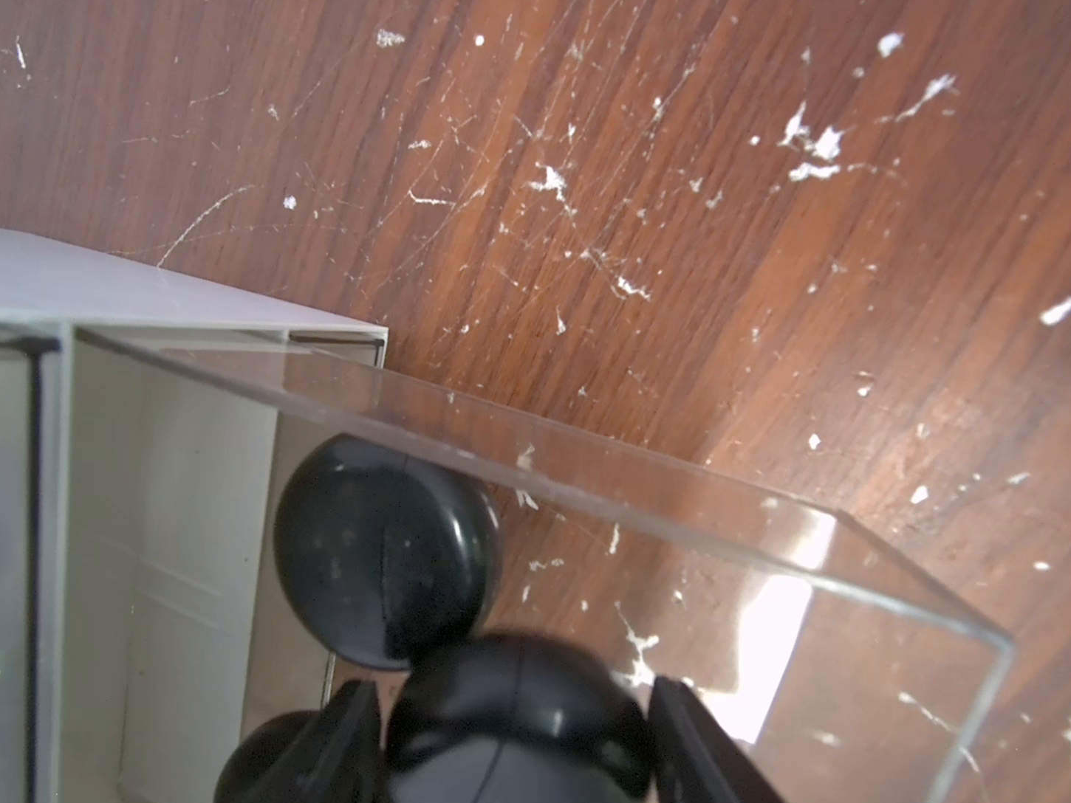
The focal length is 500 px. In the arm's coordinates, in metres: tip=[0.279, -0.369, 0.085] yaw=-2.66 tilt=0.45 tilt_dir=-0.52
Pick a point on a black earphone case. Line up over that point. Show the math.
Black earphone case: at (519, 726)
Where the gripper would land: (507, 684)
Offset right in the picture ~ 0.005 m
Offset up in the picture ~ 0.002 m
Picture right, in the arm's axes = (cos(yaw), sin(yaw)) = (cos(-2.66), sin(-2.66)) = (-0.886, -0.463)
Picture up, in the arm's axes = (-sin(yaw), cos(yaw)) = (0.463, -0.886)
Move = offset right * picture right + offset up * picture up = 0.005 * (-0.886, -0.463) + 0.002 * (0.463, -0.886) = (-0.004, -0.004) m
Goal = tip + move = (0.279, -0.369) + (-0.004, -0.004) = (0.275, -0.373) m
Distance to move = sqrt((-0.004)**2 + (-0.004)**2) = 0.006 m
Lined up already (within 0.02 m)? 0.006 < 0.02, so yes
